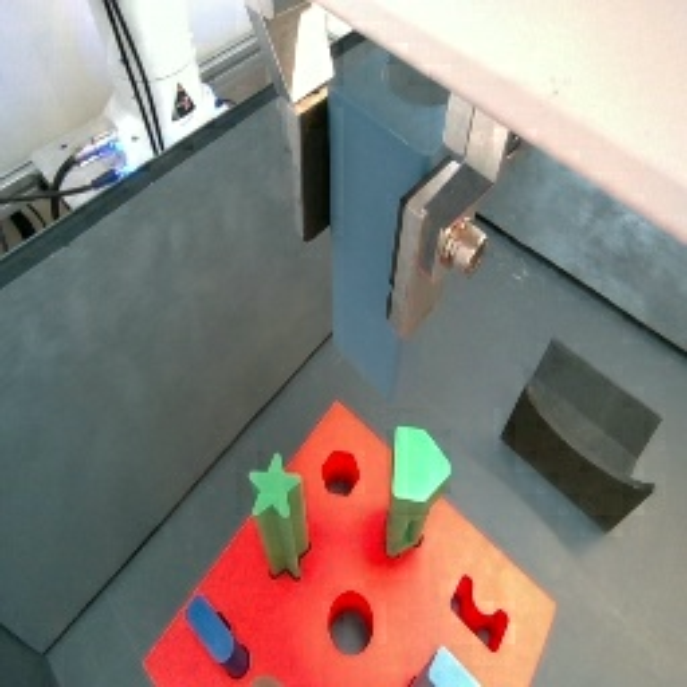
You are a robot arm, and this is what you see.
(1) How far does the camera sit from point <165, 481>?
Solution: Around 41.1 centimetres.
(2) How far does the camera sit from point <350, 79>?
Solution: Around 13.1 centimetres.
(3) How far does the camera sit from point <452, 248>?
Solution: Around 11.8 centimetres.
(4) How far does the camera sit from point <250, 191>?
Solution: Around 45.7 centimetres.
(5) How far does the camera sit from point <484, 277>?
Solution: Around 57.1 centimetres.
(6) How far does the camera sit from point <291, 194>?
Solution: Around 48.2 centimetres.
